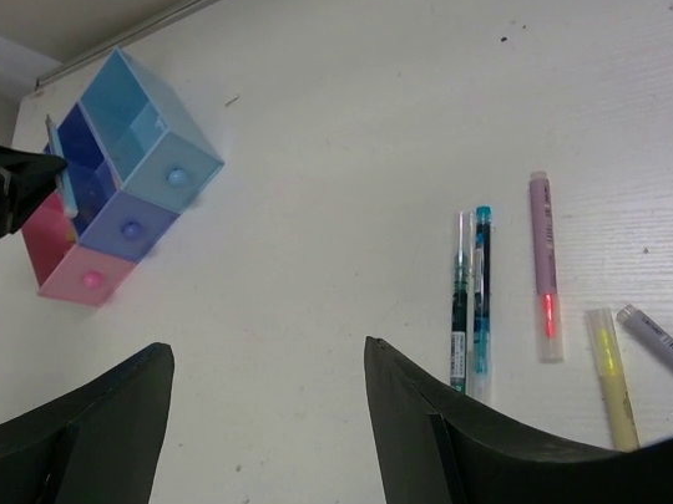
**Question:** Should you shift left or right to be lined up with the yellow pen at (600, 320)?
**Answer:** right

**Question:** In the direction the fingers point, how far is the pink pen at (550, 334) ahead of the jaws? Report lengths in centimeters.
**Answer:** ~8.4 cm

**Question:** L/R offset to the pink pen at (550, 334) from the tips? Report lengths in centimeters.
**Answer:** 16.3 cm right

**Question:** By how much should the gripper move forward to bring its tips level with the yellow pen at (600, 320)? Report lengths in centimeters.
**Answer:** ~8.0 cm

